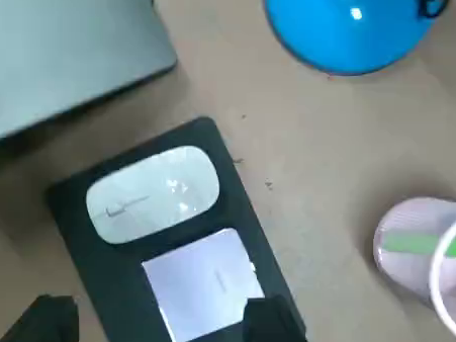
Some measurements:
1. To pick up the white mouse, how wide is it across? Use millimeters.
57 millimetres, roughly.
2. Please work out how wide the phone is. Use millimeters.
I'd estimate 88 millimetres.
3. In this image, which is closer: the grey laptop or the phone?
The closer one is the grey laptop.
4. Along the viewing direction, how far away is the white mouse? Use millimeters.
About 309 millimetres from the camera.
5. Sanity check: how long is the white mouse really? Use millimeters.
I'd say 110 millimetres.
